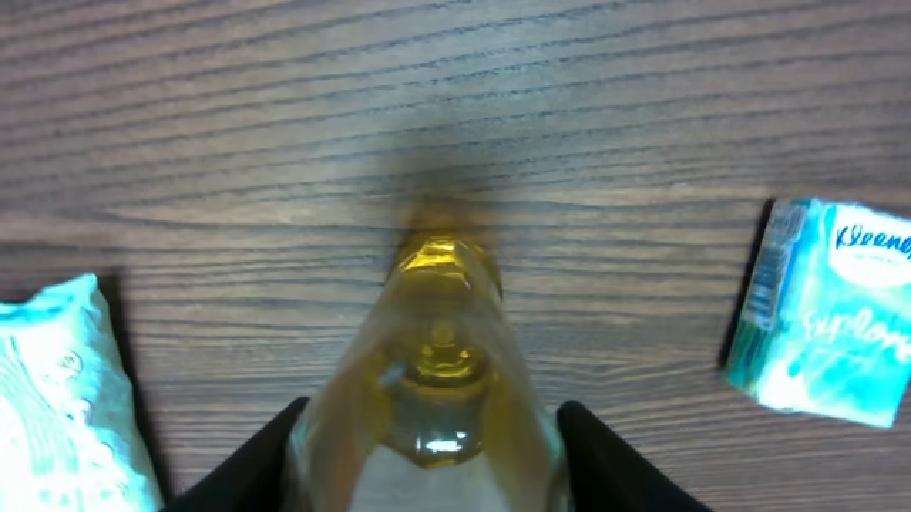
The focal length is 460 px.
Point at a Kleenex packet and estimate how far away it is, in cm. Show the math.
Location: (826, 334)
Edges: (807, 413), (841, 202)
Size in pixels = √((841 - 807)² + (413 - 202)²) = 214 px
True size ≈ 7.5 cm
Distance from the camera = focal length · true size / size in pixels = 460 · 7.5 / 214 = 16.1 cm
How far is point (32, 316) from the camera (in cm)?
15.9
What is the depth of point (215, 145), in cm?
17.5
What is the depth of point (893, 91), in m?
0.169
